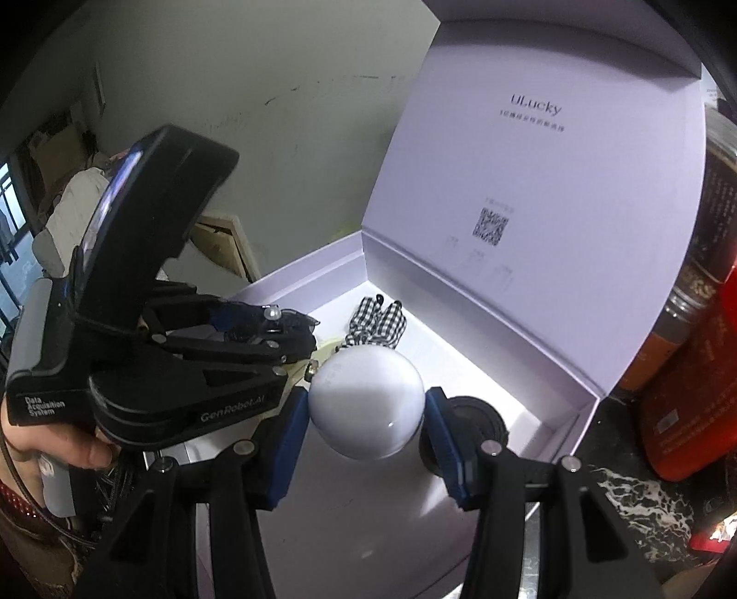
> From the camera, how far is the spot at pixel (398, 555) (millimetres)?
118 millimetres
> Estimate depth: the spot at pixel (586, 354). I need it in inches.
4.6 inches
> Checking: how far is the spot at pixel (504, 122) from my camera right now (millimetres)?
129 millimetres
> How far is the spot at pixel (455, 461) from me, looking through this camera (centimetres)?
7.2 centimetres
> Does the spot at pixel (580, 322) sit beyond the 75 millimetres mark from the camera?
yep
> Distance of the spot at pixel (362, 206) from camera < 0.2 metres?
nope
